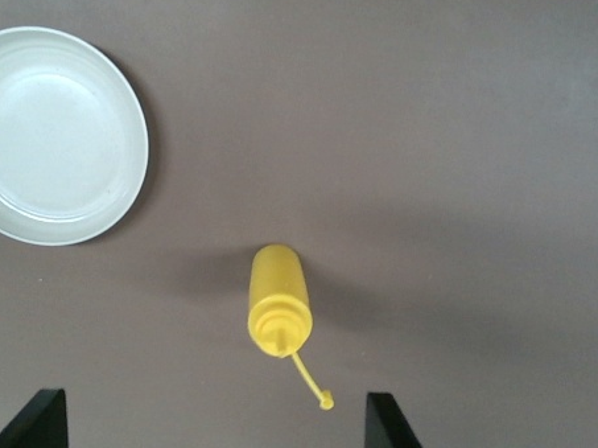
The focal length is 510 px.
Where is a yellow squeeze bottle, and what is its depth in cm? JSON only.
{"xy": [279, 300], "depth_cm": 37.6}
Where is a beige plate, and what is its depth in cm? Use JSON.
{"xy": [41, 135], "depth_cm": 48.2}
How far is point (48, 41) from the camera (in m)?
0.448
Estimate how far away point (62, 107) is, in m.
0.474
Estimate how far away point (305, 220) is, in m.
0.499
